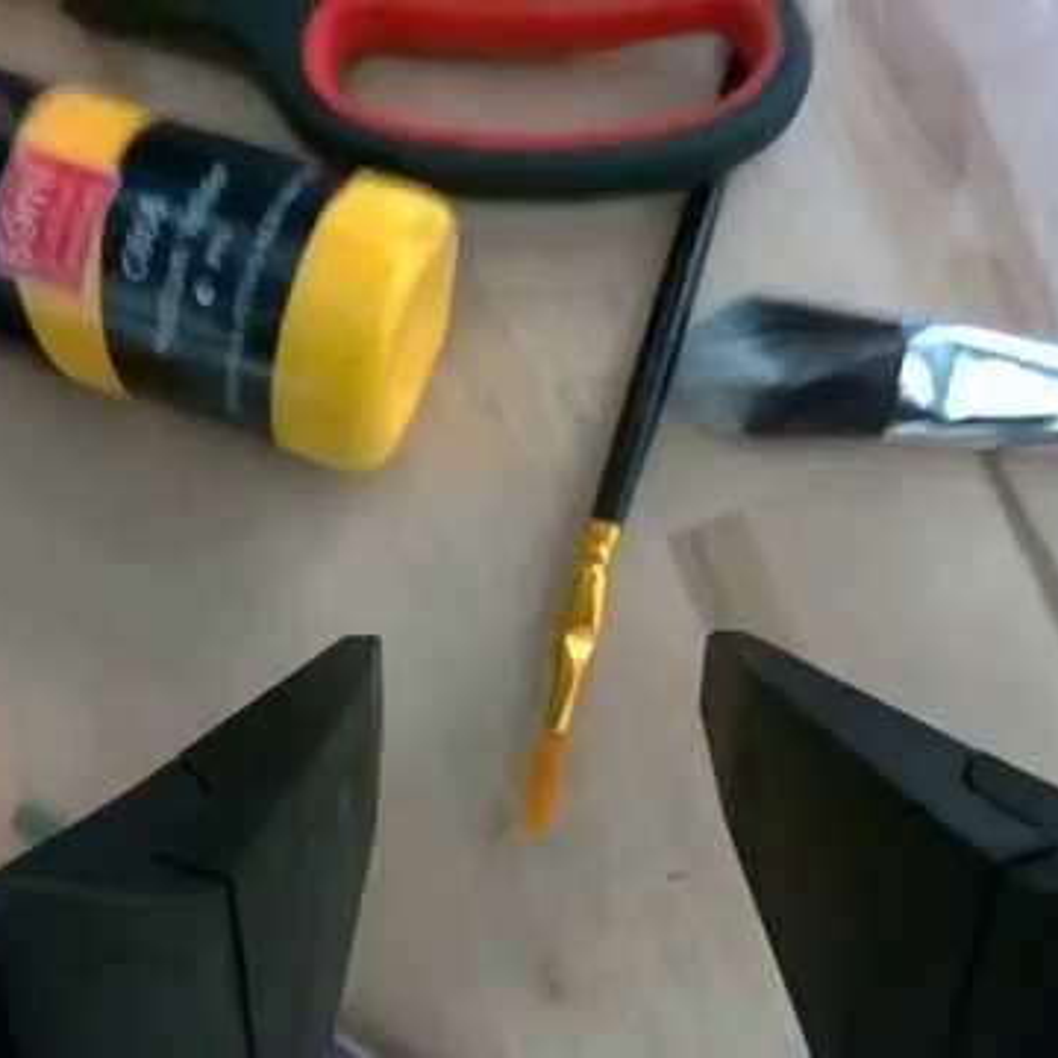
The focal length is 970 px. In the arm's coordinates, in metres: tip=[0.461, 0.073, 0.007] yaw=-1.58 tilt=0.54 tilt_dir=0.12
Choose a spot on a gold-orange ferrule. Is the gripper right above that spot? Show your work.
Gold-orange ferrule: at (571, 636)
Spot straight below the gripper: (568, 688)
Gap right in the image ≈ 0.000 m
Gap up in the image ≈ 0.006 m
Image right, in the arm's axes = (cos(yaw), sin(yaw)) = (cos(-1.58), sin(-1.58)) = (-0.009, -1.000)
Image up, in the arm's axes = (-sin(yaw), cos(yaw)) = (1.000, -0.009)
Move = gap right × image right + gap up × image up = 0.000 × (-0.009, -1.000) + 0.006 × (1.000, -0.009) = (0.006, 0.000) m
Goal = tip + move = (0.461, 0.073) + (0.006, 0.000) = (0.467, 0.073) m
Distance to move = √(0.006² + 0.000²) = 0.006 m
Lined up (within 0.02 m)? 0.006 < 0.02, so yes
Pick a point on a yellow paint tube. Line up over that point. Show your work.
Yellow paint tube: at (39, 218)
Spot straight below the gripper: (568, 688)
Gap right in the image ≈ -0.056 m
Gap up in the image ≈ 0.048 m
Image right, in the arm's axes = (cos(yaw), sin(yaw)) = (cos(-1.58), sin(-1.58)) = (-0.009, -1.000)
Image up, in the arm's axes = (-sin(yaw), cos(yaw)) = (1.000, -0.009)
Move = gap right × image right + gap up × image up = -0.056 × (-0.009, -1.000) + 0.048 × (1.000, -0.009) = (0.049, 0.056) m
Goal = tip + move = (0.461, 0.073) + (0.049, 0.056) = (0.510, 0.129) m
Distance to move = √(0.049² + 0.056²) = 0.074 m
Lined up before moving (within 0.02 m)? 0.074 ≥ 0.02, so no
